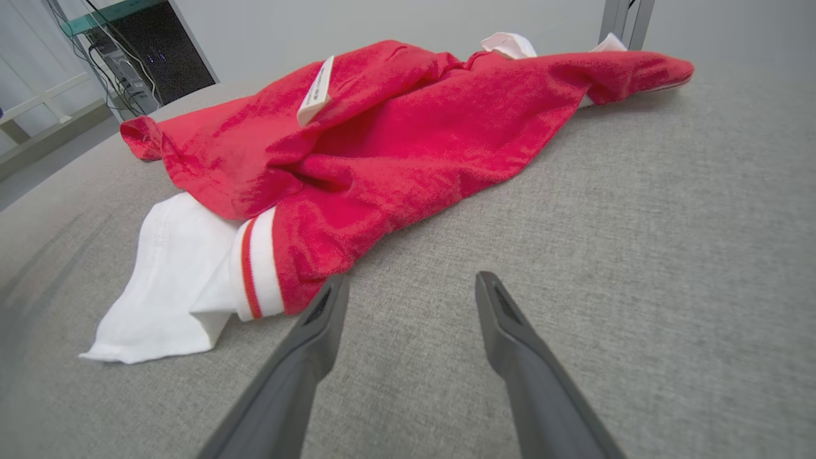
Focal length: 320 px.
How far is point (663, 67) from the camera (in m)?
0.168
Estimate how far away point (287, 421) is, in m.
0.064
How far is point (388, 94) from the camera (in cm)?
16.2
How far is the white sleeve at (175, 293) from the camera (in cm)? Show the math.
Real size ≈ 8.2 cm
Edges: (143, 362), (214, 214)
Apparent size = √((214 - 143)² + (362 - 214)²) = 164 px
Depth = focal length · real size / apparent size = 320 · 8.2 / 164 = 16.0 cm
